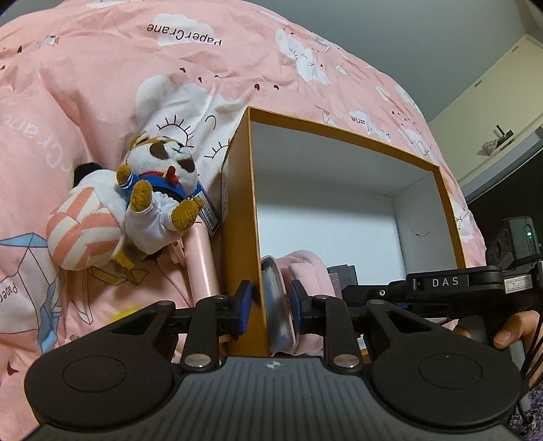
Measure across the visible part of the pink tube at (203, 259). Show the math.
Real size ≈ 2.8 cm
Edges: (185, 263), (213, 258)
Apparent size = √((213 - 185)² + (263 - 258)²) = 28 px
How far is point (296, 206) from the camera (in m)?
0.333
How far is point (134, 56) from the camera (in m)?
0.227
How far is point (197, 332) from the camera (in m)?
0.074
